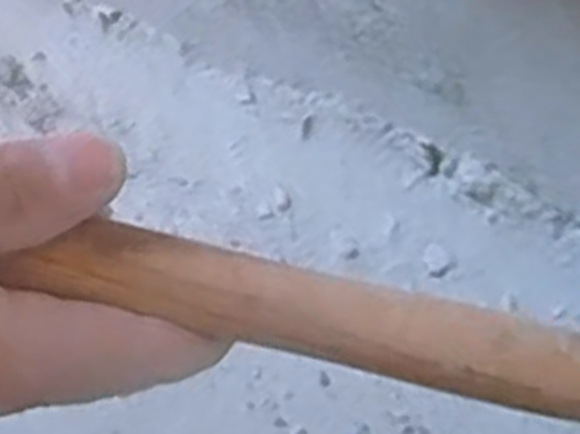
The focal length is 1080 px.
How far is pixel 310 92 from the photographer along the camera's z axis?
504mm

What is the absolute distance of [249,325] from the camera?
0.269 metres

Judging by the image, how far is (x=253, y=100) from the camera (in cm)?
52.2

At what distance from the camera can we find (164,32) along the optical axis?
1.771 feet

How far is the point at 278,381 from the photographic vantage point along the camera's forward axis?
0.441 metres

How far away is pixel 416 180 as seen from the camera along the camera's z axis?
490mm

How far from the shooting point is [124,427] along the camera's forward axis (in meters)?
0.413

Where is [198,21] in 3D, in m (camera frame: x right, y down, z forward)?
(-0.045, -0.095, 0.527)

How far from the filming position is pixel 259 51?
20.18 inches

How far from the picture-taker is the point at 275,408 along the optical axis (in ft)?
1.418
